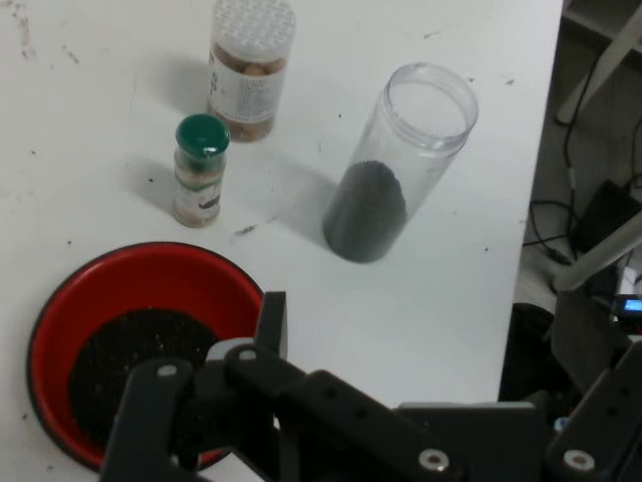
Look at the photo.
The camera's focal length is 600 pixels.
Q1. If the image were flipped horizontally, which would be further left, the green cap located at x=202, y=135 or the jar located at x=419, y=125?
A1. The jar.

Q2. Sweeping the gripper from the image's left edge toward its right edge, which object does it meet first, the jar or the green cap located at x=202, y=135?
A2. The green cap.

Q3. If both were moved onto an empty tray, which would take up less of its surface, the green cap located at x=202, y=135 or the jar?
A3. The green cap.

